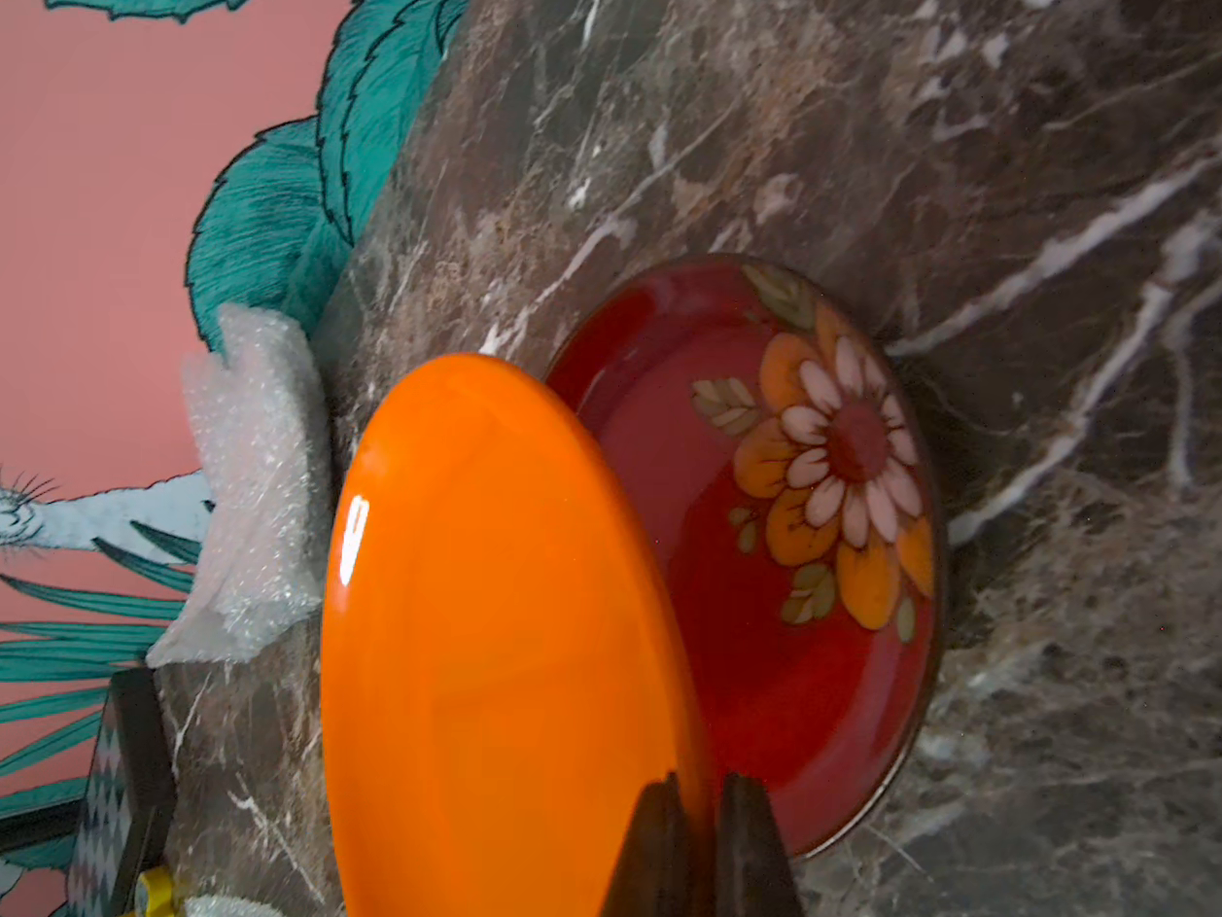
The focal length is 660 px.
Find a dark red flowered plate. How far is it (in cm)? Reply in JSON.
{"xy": [742, 405], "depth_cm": 18.7}
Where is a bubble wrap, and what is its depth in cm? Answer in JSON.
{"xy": [256, 393], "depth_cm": 36.5}
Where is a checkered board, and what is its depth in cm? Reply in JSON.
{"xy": [132, 782], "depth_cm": 53.8}
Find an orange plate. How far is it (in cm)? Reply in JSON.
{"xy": [508, 692], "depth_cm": 15.4}
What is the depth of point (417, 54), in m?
0.359
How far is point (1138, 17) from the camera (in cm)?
13.8
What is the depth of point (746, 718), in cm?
17.6
